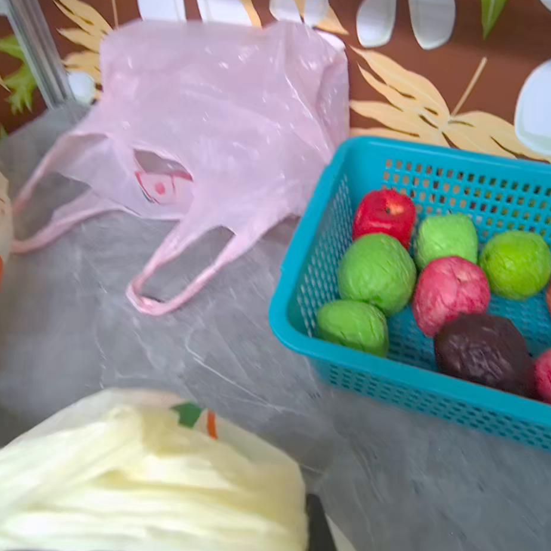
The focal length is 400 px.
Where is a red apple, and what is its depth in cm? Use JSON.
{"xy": [384, 215], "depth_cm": 40.6}
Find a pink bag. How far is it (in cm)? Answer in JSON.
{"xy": [225, 98], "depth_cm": 44.5}
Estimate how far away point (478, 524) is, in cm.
29.9
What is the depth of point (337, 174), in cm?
39.0
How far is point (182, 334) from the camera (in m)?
0.405
